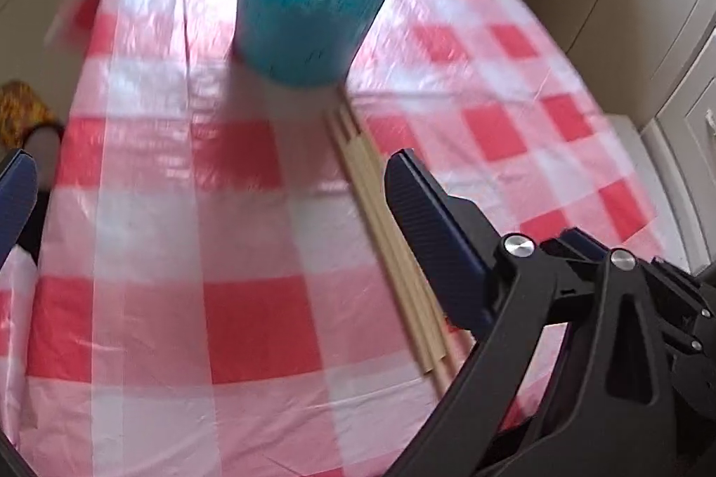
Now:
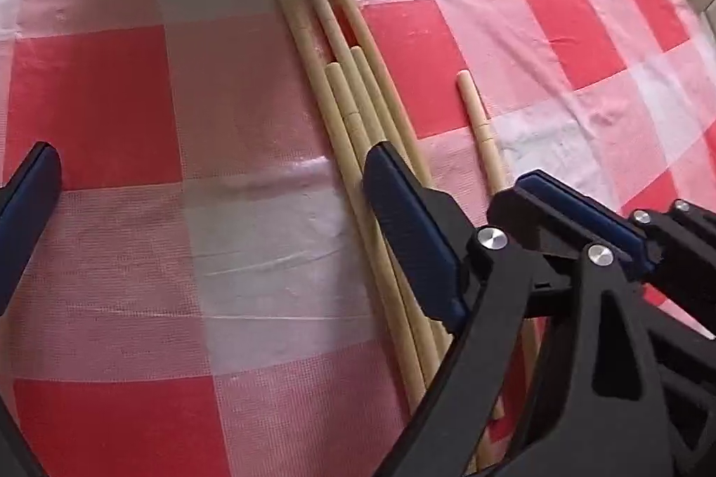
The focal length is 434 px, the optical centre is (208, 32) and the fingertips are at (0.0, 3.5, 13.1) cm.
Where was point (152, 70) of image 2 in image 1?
[266, 141]
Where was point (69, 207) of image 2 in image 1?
[231, 199]
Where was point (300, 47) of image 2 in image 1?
[334, 136]
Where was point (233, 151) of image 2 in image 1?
[306, 179]
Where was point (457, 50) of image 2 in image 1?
[416, 141]
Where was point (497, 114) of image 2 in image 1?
[438, 171]
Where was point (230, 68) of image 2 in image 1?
[302, 143]
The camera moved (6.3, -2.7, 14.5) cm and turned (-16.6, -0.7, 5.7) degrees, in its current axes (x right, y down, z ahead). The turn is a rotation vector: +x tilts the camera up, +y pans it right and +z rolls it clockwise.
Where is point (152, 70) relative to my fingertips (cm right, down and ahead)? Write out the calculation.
Match in image 1: (266, 141)
Lens distortion: small
Corrected for the turn = (266, 141) rotated by (16.6, 0.7, -5.7) degrees = (274, 7)
Disparity in x = 274 - 152 = 122 px
Pixels from centre = 274 - 208 = 66 px
Depth = (focal length × move right - pixels from centre × move ahead) / disparity = (434 × 6.3 - 66 × 14.5) / 122 = (2734.2 - 957) / 122 = 1777.2 / 122 = 14.6 cm
Right of the camera = (x - centre x) × depth / focal length = (152 - 208) × 14.6 / 434 = -1.9 cm
Down from the camera = (y - centre y) × depth / focal length = (70 - 32) × 14.6 / 434 = 1.3 cm
Offset = (right, down, depth) - fingertips = (-1.9, 1.3, 14.6) - (0.0, 3.5, 13.1) = (-1.9, -2.2, 1.5) cm
Would closing now pinch that exact spot? no
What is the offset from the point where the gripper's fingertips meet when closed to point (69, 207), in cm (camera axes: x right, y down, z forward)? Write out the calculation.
Match in image 1: (231, 199)
Lens distortion: too large to triangulate
Depth ≈ 11.3 cm
Right of the camera ≈ -4.0 cm
Down from the camera ≈ 5.1 cm
Offset = (right, down, depth) - fingertips = (-4.0, 5.1, 11.3) - (0.0, 3.5, 13.1) = (-4.0, 1.6, -1.8) cm
Would closing now pinch that exact spot? maybe
